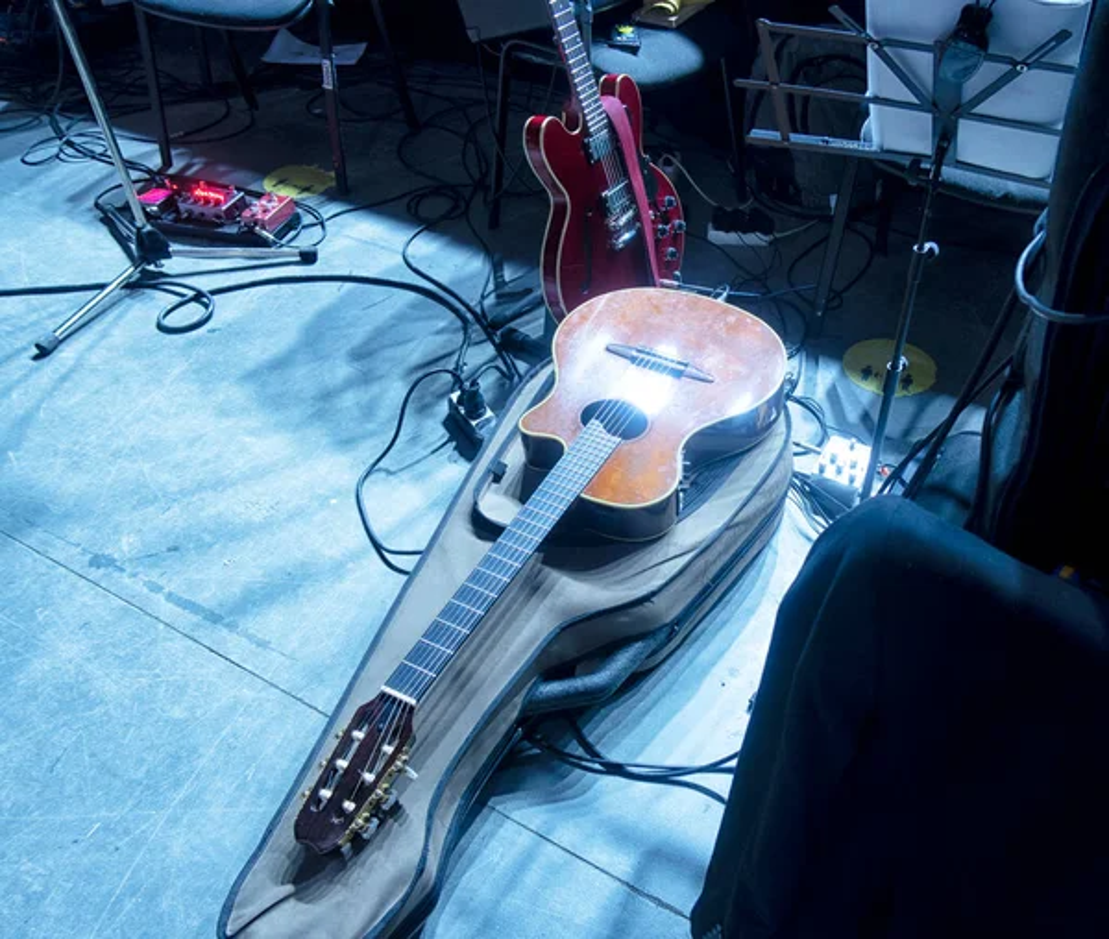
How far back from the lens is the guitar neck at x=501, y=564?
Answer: 1.49 m
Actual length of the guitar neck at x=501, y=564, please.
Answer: 0.41 m
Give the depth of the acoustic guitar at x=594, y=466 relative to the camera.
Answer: 1.55 m
